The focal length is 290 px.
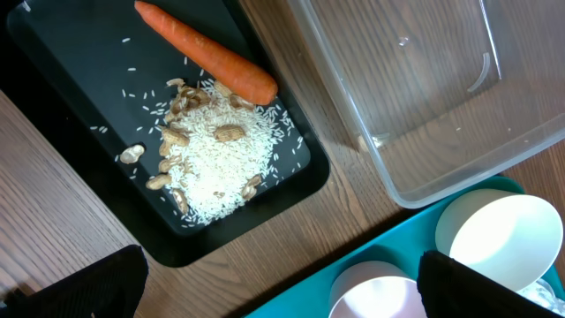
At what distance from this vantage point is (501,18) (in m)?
0.270

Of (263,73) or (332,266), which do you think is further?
(332,266)

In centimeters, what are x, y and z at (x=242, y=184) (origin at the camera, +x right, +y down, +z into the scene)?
(-4.1, 2.4, 28.7)

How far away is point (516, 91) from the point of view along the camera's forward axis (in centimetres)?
29.3

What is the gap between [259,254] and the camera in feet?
1.059

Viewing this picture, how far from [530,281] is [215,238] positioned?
341mm

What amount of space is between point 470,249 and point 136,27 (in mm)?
409

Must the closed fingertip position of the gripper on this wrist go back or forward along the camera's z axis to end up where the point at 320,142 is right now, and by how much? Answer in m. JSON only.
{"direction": "forward", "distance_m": 0.171}

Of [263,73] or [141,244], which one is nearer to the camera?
[263,73]

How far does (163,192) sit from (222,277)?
4.78 inches

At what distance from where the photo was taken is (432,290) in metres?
0.088

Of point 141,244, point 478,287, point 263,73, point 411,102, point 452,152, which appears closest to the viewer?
point 478,287

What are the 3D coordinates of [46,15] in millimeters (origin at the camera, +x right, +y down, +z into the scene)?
(-197, -120, 236)

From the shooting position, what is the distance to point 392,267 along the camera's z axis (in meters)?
0.327

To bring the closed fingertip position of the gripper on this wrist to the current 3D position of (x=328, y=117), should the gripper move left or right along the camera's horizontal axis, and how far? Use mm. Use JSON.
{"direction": "right", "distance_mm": 46}

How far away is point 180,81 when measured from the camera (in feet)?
0.843

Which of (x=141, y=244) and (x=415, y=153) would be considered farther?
(x=415, y=153)

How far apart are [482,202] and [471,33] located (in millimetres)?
168

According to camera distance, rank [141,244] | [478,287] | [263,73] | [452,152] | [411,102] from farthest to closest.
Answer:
[452,152]
[411,102]
[141,244]
[263,73]
[478,287]

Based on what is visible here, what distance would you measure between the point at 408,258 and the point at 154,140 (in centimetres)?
31.1

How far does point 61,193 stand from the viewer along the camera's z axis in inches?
11.09

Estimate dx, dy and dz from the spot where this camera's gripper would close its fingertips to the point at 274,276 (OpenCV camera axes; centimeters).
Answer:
(-0.9, 10.2, 23.8)

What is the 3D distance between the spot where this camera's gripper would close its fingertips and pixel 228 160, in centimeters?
18.9

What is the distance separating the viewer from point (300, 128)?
0.279 meters

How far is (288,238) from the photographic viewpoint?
1.049 ft

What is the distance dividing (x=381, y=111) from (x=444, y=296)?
229 millimetres

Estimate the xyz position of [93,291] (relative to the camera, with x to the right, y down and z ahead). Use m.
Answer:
(-0.047, 0.032, 0.069)
